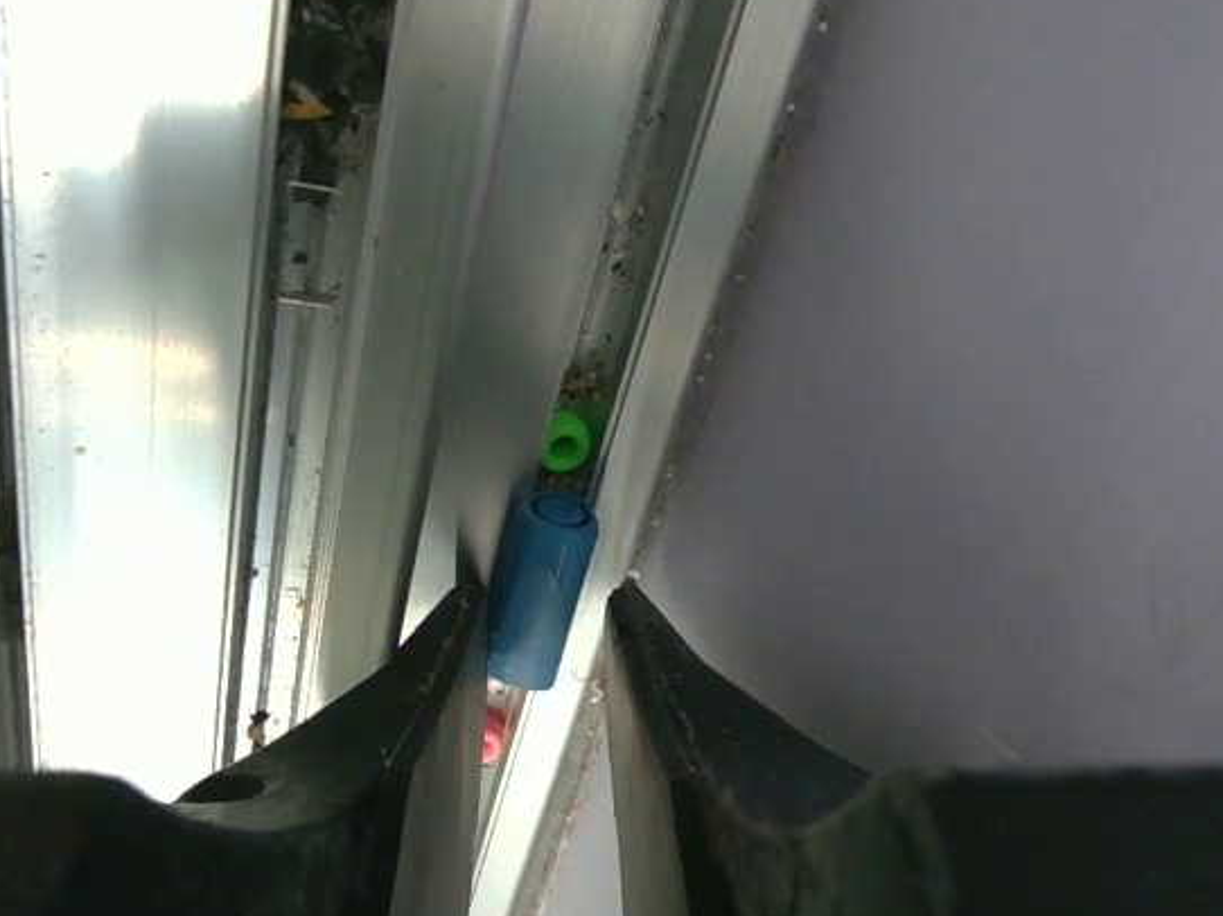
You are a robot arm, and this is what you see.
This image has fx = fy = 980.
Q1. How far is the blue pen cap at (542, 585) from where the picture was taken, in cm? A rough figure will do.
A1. 14

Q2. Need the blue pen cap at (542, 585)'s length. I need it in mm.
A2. 30

